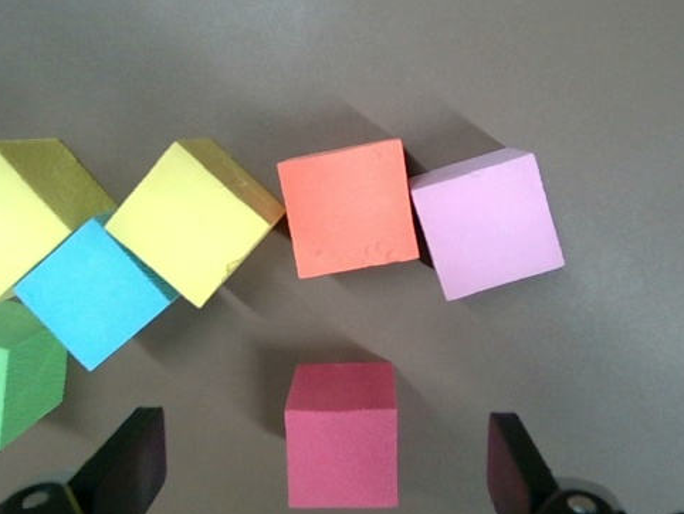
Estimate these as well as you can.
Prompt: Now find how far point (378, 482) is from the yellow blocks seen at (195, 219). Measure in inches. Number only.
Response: 6.8

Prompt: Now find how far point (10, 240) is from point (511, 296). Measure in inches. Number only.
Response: 11.0

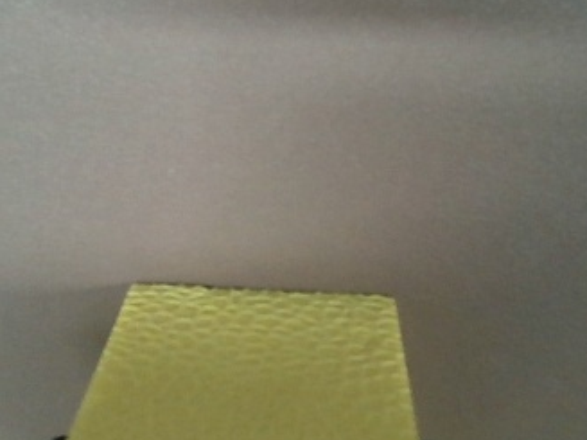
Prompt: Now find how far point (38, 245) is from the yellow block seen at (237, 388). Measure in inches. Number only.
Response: 2.3

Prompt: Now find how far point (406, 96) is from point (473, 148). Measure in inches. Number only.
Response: 0.7

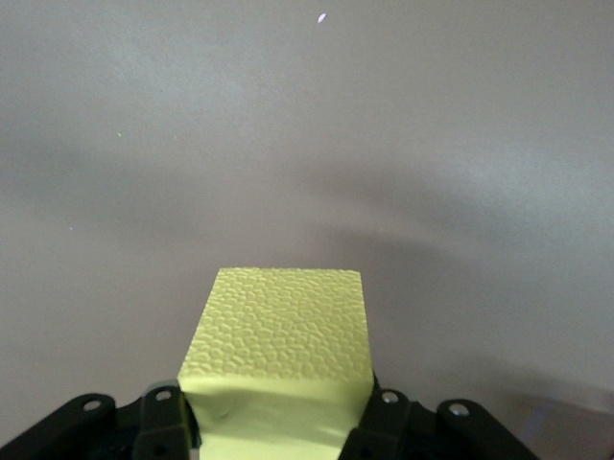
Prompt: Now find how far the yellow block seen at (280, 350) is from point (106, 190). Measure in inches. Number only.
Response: 12.1

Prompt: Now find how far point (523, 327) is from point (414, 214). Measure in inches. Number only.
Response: 6.9

